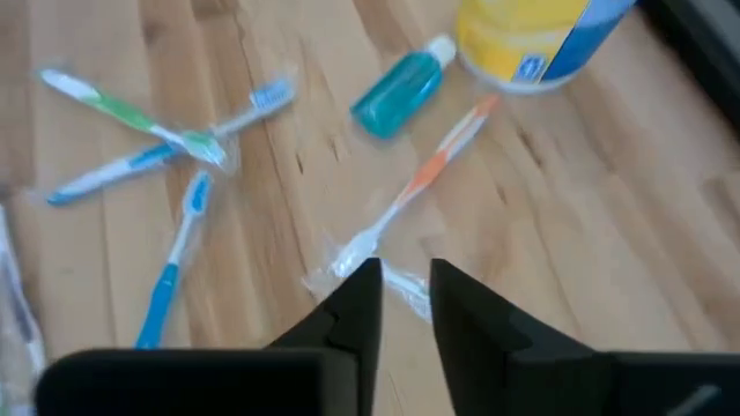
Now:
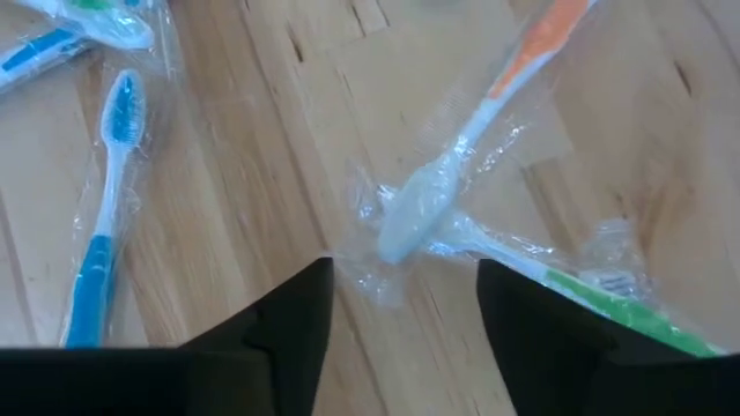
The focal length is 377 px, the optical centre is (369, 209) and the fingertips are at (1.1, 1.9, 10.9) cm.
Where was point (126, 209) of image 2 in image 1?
[189, 249]
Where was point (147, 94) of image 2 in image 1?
[212, 185]
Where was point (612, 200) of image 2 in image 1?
[465, 258]
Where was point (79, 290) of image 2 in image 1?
[154, 295]
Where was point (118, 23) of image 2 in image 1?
[212, 151]
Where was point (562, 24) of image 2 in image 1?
[433, 169]
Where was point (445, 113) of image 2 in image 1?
[375, 206]
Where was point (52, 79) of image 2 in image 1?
[152, 172]
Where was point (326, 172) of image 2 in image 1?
[309, 233]
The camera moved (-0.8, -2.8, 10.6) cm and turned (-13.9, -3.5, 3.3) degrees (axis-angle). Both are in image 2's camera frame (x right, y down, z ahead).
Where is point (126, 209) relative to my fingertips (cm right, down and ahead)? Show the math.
Match in image 1: (189, 249)
Lens distortion: small
Without the rotation = (189, 249) rotated by (13.9, 3.5, -3.3) degrees = (216, 167)
Disparity in x = 216 - 126 = 90 px
Pixels from centre = 216 - 369 = -153 px
Depth = (focal length * move right - pixels from centre * move ahead) / disparity = (377 * (-0.8) - (-153) * 10.6) / 90 = (-301.6 - (-1621.8)) / 90 = 1320.2 / 90 = 14.7 cm
Right of the camera = (x - centre x) * depth / focal length = (126 - 369) * 14.7 / 377 = -9.5 cm
Down from the camera = (y - centre y) * depth / focal length = (209 - 209) * 14.7 / 377 = 0.0 cm
From the fingertips = (right, down, depth) - fingertips = (-9.5, 0.0, 14.7) - (1.1, 1.9, 10.9) = (-10.6, -1.9, 3.8) cm
If I closed now, would that point be between the fingertips? no
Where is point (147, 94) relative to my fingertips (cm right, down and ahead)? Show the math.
Match in image 1: (212, 185)
Lens distortion: small
Without the rotation = (212, 185) rotated by (13.9, 3.5, -3.3) degrees = (229, 100)
Disparity in x = 229 - 147 = 82 px
Pixels from centre = 229 - 369 = -140 px
Depth = (focal length * move right - pixels from centre * move ahead) / disparity = (377 * (-0.8) - (-140) * 10.6) / 82 = (-301.6 - (-1484)) / 82 = 1182.4 / 82 = 14.4 cm
Right of the camera ~ -8.6 cm
Down from the camera ~ -4.5 cm
From the fingertips = (right, down, depth) - fingertips = (-8.6, -4.5, 14.4) - (1.1, 1.9, 10.9) = (-9.7, -6.4, 3.5) cm
If I closed now, would that point be between the fingertips? no
